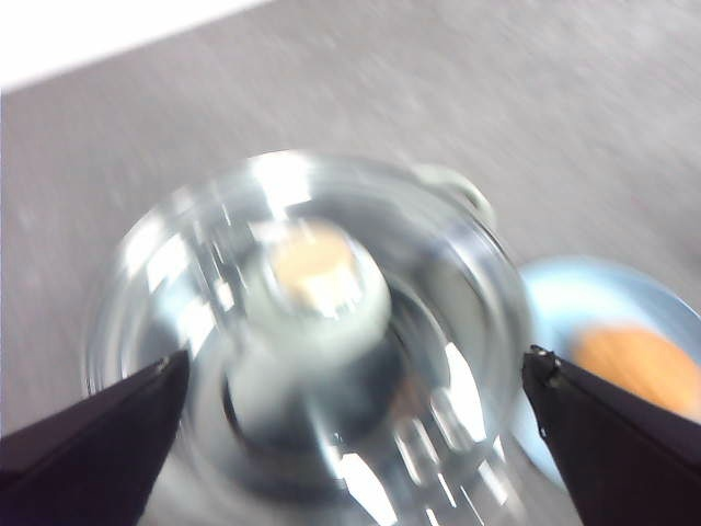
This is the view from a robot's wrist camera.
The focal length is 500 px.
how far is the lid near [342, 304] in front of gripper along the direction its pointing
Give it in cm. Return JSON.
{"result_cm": 9.7}

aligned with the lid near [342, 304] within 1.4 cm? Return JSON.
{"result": false}

